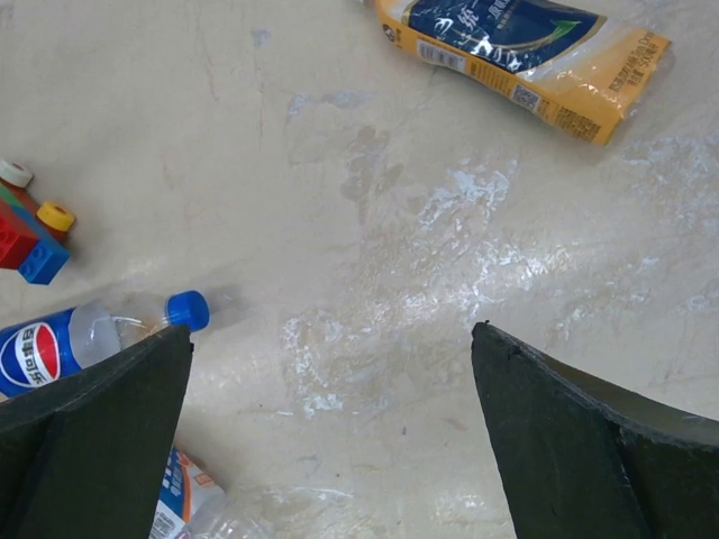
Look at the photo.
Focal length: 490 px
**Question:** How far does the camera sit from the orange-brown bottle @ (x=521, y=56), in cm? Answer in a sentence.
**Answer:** From the lens, the orange-brown bottle @ (x=521, y=56) is about 30.0 cm away.

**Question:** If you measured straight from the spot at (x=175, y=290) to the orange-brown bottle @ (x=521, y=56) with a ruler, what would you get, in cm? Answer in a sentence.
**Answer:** The spot at (x=175, y=290) and the orange-brown bottle @ (x=521, y=56) are 29.9 cm apart.

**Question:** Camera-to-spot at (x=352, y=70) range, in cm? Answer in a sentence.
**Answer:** Looking through the camera, the spot at (x=352, y=70) is about 37.7 cm away.

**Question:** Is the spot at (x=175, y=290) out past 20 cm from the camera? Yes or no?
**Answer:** yes

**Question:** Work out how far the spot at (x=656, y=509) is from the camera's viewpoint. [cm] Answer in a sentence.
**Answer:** From where the picture was taken, the spot at (x=656, y=509) is about 6.8 cm away.

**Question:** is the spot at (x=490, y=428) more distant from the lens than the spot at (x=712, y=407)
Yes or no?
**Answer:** no

